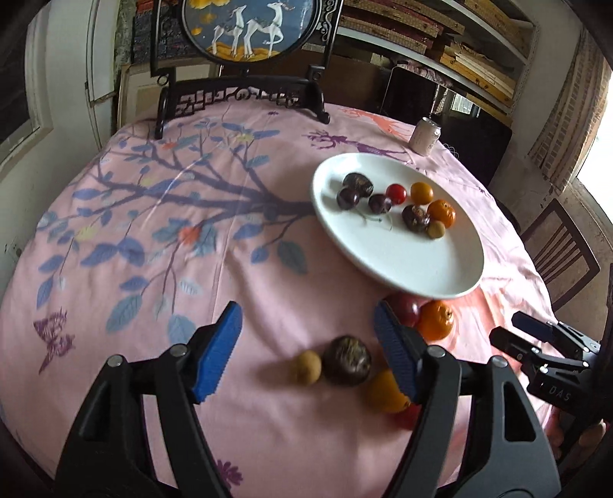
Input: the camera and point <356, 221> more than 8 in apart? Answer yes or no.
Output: yes
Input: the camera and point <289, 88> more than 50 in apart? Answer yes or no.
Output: no
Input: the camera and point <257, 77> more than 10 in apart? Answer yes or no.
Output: yes
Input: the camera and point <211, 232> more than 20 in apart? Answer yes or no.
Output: no
